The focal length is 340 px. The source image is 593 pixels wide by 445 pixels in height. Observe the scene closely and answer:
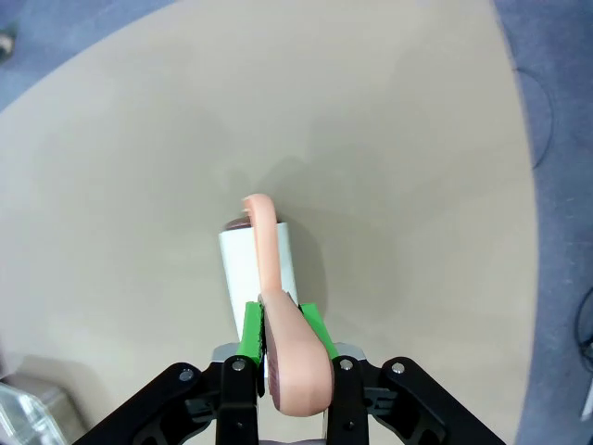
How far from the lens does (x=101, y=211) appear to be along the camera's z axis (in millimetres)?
274

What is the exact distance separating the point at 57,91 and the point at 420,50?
0.342 metres

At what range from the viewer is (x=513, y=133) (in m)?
0.202

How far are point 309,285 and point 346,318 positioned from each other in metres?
0.039

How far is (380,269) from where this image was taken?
23.8cm

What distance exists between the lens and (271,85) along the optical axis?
9.00 inches

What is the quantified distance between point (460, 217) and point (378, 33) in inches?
5.67

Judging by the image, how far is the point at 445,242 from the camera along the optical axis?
22.6 centimetres

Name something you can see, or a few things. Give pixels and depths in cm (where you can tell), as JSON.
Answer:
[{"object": "lint roller", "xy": [260, 254]}, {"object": "table", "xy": [372, 139], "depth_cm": 22.3}]

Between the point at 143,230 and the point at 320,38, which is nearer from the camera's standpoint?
the point at 320,38

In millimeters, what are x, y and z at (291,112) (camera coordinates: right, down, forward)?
(-4, -83, 230)

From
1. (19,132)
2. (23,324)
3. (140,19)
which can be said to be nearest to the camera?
(140,19)

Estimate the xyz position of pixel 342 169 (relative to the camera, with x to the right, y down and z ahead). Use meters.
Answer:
(0.031, -0.042, 0.231)

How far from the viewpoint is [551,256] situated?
0.714 feet

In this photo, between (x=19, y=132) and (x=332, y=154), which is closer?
(x=332, y=154)

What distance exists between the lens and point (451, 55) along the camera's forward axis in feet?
0.654

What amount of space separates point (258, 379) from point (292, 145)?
6.80 inches

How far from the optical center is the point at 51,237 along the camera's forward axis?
0.964 feet
